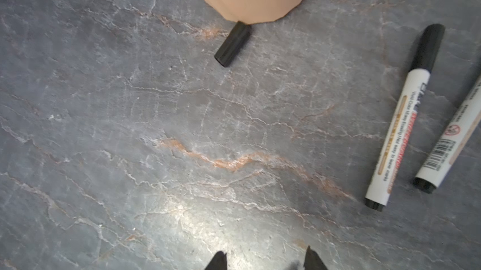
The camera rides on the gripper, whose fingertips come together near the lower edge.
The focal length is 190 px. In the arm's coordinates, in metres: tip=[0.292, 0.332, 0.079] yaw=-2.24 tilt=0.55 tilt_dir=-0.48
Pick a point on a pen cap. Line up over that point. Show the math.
Pen cap: pixel (433, 33)
Spot straight below the gripper: (272, 223)
Error right in the picture ≈ 0.124 m
Error up in the picture ≈ 0.137 m
Picture right, in the arm's axes = (cos(yaw), sin(yaw)) = (cos(-2.24), sin(-2.24)) = (-0.620, -0.784)
Picture up, in the arm's axes = (-sin(yaw), cos(yaw)) = (0.784, -0.620)
Move = error right × picture right + error up × picture up = 0.124 × (-0.620, -0.784) + 0.137 × (0.784, -0.620) = (0.031, -0.182) m
Goal = tip + move = (0.292, 0.332) + (0.031, -0.182) = (0.323, 0.150) m
Length of the move = √(0.031² + (-0.182)²) = 0.185 m
Lined up before moving (within 0.02 m)? 0.185 ≥ 0.02, so no
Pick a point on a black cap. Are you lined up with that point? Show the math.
Black cap: pixel (240, 33)
Spot straight below the gripper: (272, 223)
Error right in the picture ≈ -0.024 m
Error up in the picture ≈ 0.148 m
Picture right, in the arm's axes = (cos(yaw), sin(yaw)) = (cos(-2.24), sin(-2.24)) = (-0.620, -0.784)
Picture up, in the arm's axes = (-sin(yaw), cos(yaw)) = (0.784, -0.620)
Move = error right × picture right + error up × picture up = -0.024 × (-0.620, -0.784) + 0.148 × (0.784, -0.620) = (0.131, -0.073) m
Goal = tip + move = (0.292, 0.332) + (0.131, -0.073) = (0.423, 0.259) m
Length of the move = √(0.131² + (-0.073)²) = 0.150 m
Lined up (within 0.02 m)? 0.150 ≥ 0.02, so no
